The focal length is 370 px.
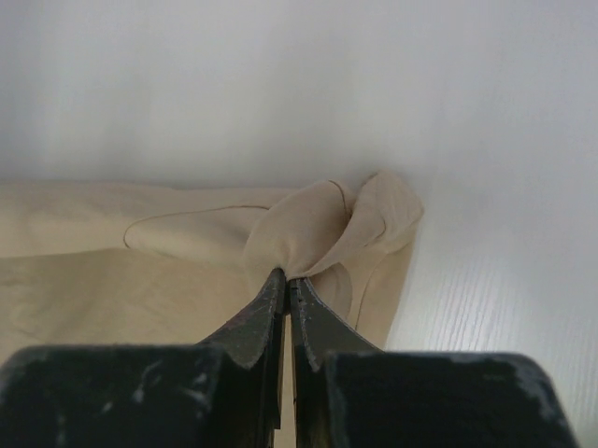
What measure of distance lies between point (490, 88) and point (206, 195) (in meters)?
0.259

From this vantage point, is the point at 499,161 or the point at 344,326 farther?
the point at 499,161

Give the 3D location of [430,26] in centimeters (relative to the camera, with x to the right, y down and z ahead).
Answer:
(11.5, -17.6, 31.8)

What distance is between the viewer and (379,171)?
1.041 ft

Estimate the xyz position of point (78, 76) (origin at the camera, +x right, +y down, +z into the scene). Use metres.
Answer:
(-0.244, -0.168, 0.402)

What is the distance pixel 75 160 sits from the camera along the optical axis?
1.309 ft

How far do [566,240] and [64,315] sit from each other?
0.474 m

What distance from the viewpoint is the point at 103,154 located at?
0.391 m

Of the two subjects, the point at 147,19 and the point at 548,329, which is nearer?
the point at 548,329

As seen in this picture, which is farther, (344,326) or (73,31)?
(73,31)

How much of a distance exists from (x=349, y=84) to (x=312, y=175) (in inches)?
3.53

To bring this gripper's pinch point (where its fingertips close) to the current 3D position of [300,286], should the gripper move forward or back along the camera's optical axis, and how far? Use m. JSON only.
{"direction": "back", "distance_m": 0.028}

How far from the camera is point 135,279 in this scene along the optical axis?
36.2 cm

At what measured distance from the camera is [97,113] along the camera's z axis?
1.294 feet

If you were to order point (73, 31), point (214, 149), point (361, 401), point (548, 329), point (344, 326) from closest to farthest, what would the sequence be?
point (361, 401)
point (344, 326)
point (548, 329)
point (214, 149)
point (73, 31)

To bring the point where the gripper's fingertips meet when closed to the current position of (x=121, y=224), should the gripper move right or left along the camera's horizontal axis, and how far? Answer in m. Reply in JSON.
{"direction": "left", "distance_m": 0.139}

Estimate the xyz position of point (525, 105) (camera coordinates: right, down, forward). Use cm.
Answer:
(18.7, -10.0, 29.8)

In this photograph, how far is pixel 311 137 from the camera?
0.338 meters

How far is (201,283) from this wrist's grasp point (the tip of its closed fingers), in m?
0.218

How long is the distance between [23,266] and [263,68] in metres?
0.324

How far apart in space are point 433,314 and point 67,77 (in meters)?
0.454

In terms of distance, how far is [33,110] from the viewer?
415 millimetres

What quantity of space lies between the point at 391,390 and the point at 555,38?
1.218 feet

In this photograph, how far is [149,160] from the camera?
1.237 ft

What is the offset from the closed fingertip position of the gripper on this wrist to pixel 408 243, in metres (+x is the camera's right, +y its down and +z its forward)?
(0.095, -0.007, 0.155)

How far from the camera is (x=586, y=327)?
0.925ft

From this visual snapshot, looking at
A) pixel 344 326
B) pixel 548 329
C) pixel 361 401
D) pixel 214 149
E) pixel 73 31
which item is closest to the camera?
pixel 361 401
